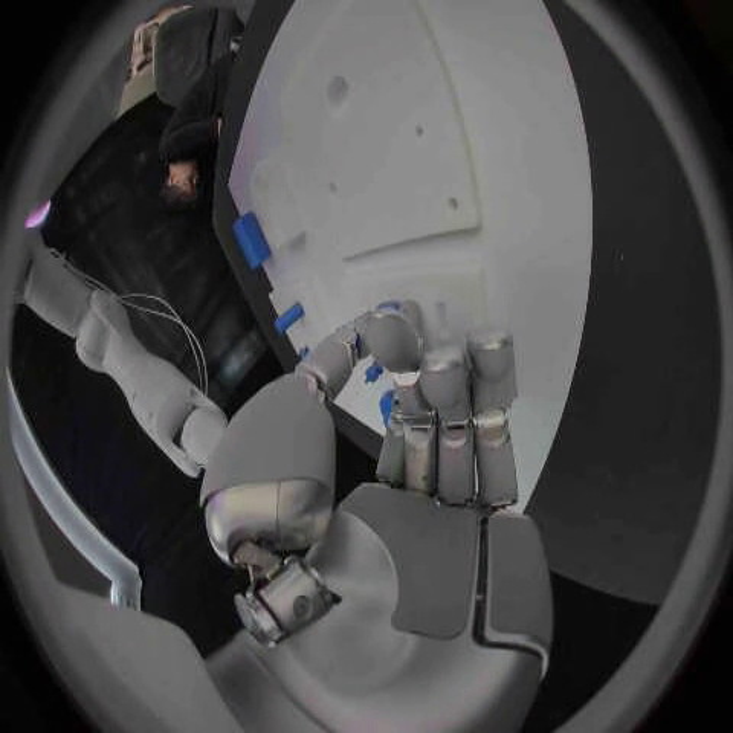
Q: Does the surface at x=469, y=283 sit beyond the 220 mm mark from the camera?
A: No
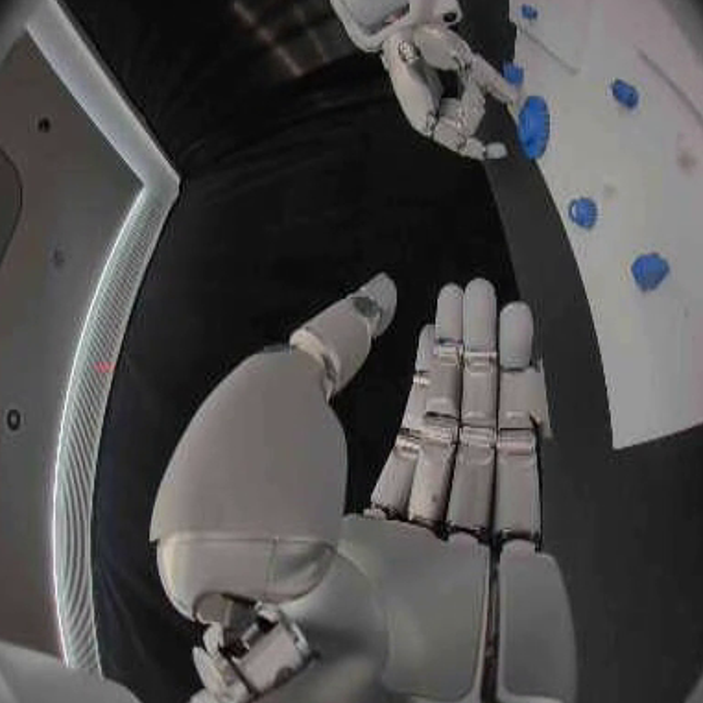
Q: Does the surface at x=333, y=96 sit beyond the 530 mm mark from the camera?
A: Yes
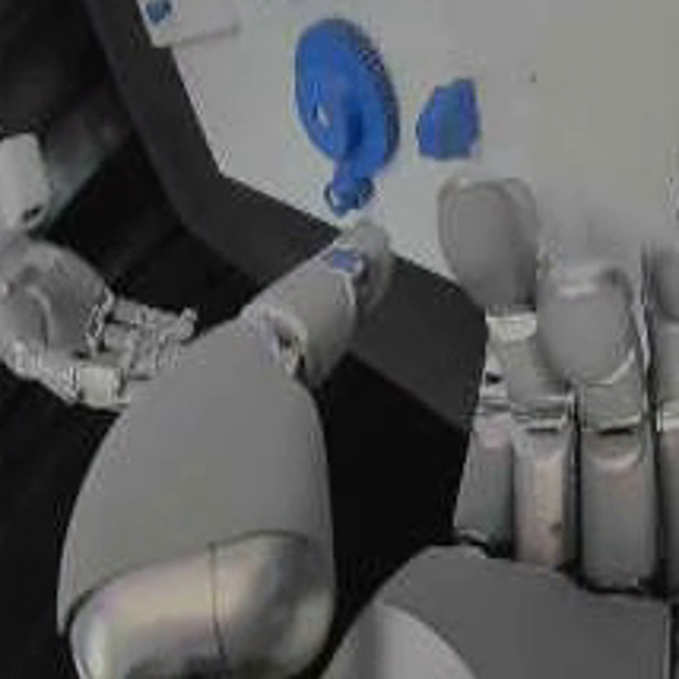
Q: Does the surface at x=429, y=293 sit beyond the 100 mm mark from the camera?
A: Yes
